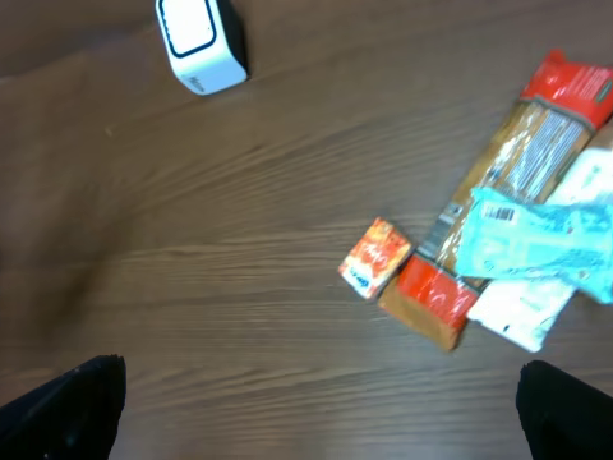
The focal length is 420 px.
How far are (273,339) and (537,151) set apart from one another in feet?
1.148

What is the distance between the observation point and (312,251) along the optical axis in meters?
0.499

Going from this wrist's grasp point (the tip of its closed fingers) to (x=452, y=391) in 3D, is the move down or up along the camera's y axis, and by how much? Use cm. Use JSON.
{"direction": "down", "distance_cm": 12.9}

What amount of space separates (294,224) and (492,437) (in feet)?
1.016

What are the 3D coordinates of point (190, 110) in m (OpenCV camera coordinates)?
(-0.169, -0.175, 0.612)

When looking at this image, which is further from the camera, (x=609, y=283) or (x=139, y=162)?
(x=139, y=162)

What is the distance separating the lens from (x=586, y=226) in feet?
1.106

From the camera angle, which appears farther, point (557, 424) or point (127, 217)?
point (127, 217)

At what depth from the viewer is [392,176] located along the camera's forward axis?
470 mm

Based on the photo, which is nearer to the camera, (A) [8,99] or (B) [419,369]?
(B) [419,369]

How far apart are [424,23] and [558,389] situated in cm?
49.4

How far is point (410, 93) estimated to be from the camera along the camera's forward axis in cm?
47.5

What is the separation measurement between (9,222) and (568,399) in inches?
35.18

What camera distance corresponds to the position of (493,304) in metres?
0.378

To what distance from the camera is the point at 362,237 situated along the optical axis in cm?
47.5

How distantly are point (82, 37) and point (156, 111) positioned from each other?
0.252 m

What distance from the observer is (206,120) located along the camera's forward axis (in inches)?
23.50

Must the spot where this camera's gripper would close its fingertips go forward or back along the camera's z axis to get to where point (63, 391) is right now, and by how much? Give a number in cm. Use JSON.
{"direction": "back", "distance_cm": 1.9}

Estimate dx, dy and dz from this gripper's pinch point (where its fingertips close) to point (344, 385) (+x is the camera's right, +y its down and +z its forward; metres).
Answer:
(0.039, 0.138, 0.365)

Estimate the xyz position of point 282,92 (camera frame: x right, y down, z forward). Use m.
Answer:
(-0.031, -0.182, 0.549)

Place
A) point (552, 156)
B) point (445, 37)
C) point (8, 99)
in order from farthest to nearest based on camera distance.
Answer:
point (8, 99), point (445, 37), point (552, 156)

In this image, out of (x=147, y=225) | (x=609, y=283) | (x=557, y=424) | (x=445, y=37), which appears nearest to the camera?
(x=557, y=424)

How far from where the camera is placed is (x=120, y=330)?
609mm

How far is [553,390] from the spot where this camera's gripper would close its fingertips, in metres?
0.048

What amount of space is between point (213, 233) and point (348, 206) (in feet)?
0.628

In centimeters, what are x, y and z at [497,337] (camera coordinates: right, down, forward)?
(18.9, 10.7, 40.2)

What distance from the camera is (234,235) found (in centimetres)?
54.9
